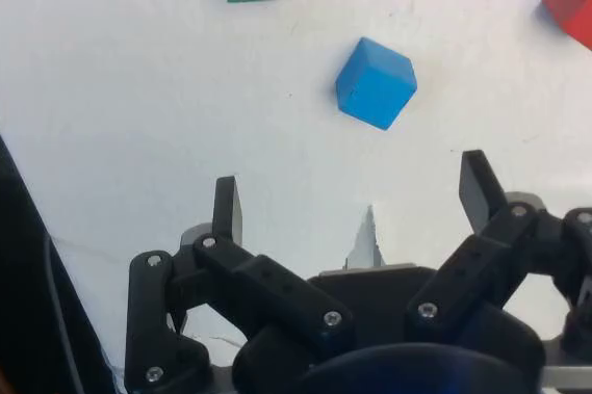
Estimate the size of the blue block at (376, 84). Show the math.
Actual span ≈ 6.4 cm
Edge pixels: (359, 119), (393, 51)
Apparent span = √((393 − 359)² + (119 − 51)²) = 76 px
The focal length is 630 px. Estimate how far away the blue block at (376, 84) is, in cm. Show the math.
Distance = focal length × actual span ÷ apparent span = 630 × 6.4 ÷ 76 = 53.1 cm
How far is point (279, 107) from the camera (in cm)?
60.3
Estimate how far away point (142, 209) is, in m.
0.70
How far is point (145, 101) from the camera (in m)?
0.60
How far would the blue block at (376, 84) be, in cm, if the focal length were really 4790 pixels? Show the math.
Distance = focal length × actual span ÷ apparent span = 4790 × 6.4 ÷ 76 = 403.4 cm
